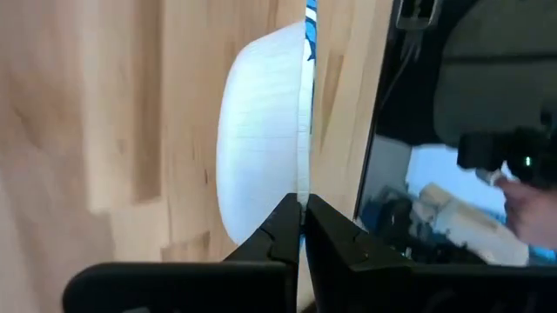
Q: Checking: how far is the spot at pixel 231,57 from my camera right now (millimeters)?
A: 215 millimeters from the camera.
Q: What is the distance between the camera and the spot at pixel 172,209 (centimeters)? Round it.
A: I'd estimate 22 centimeters.
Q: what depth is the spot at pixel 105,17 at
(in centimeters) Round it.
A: The spot at pixel 105,17 sits about 15 centimeters away.
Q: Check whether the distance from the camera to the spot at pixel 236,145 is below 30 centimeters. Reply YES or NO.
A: YES.
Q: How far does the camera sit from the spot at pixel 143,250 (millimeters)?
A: That's 206 millimeters.
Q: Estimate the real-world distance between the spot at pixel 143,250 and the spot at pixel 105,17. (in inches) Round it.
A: 6 inches or so.
